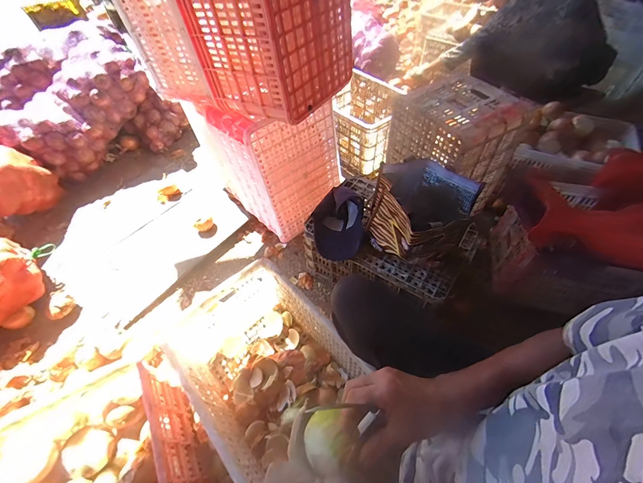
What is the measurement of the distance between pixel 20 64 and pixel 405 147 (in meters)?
1.762

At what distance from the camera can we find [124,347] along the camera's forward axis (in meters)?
0.946

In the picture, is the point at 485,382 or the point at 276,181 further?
the point at 276,181

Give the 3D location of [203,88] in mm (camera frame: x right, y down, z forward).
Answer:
(-336, -435, 825)

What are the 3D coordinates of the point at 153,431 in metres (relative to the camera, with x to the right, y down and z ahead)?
(-0.362, 0.410, 0.628)

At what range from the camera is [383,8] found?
5.833ft

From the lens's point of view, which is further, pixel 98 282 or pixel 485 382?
pixel 98 282

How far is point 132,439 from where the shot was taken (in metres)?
0.728

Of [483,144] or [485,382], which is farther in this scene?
[483,144]

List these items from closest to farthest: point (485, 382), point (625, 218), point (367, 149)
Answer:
point (485, 382), point (625, 218), point (367, 149)

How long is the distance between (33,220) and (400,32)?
6.498 feet

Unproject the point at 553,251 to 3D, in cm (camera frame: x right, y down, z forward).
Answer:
(58.8, 2.4, 73.6)

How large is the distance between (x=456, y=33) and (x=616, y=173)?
0.795m

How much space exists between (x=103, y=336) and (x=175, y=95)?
0.824 m

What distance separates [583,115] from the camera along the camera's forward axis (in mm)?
857

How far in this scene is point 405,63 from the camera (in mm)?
1497

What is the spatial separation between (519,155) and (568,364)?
0.841m

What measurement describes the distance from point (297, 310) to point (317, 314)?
6.20 inches

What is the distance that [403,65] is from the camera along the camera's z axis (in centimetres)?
149.5

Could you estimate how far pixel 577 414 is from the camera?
25.5 cm

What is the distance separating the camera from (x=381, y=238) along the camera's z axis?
796 millimetres

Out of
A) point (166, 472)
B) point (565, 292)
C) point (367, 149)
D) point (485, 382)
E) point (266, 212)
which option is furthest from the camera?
point (367, 149)

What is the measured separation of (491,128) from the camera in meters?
0.773
